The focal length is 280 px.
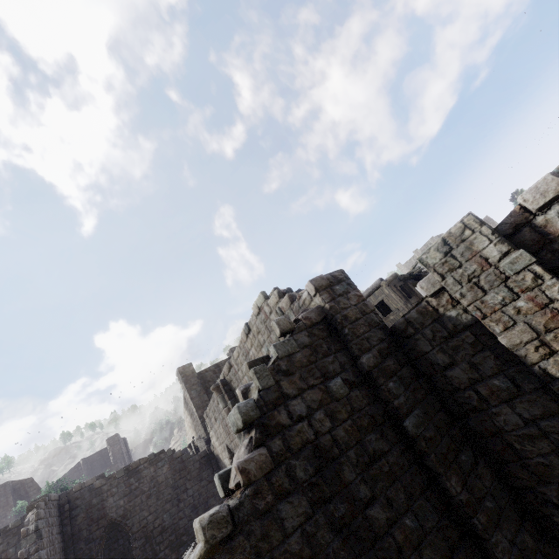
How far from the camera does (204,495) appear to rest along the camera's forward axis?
19.5 metres

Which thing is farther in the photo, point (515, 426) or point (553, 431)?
point (515, 426)

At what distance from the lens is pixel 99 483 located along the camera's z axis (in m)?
18.0

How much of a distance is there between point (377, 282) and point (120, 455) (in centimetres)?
4276

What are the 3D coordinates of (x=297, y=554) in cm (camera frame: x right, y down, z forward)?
(26, 398, 405)

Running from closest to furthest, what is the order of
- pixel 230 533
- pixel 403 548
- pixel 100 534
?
pixel 230 533
pixel 403 548
pixel 100 534

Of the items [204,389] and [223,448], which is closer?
[223,448]

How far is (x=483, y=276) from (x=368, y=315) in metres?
2.61

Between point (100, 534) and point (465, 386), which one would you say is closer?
point (465, 386)

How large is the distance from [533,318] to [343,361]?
3.48 metres

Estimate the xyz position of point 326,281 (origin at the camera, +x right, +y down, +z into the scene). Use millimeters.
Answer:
(1219, 57, 7293)

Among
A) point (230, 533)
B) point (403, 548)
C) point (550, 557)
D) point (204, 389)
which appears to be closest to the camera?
point (230, 533)

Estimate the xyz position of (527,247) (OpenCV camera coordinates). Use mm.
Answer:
(4471, -576, 5047)

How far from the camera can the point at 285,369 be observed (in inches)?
228

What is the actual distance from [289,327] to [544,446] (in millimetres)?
5136

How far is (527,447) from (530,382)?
127cm

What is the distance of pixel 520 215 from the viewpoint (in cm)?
508

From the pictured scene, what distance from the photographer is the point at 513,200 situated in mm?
74250

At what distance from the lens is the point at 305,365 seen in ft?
19.6

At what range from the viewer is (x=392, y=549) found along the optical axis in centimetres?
446

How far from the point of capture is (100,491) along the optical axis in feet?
58.7

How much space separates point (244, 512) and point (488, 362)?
5.21 meters

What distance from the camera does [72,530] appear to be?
16.5 meters
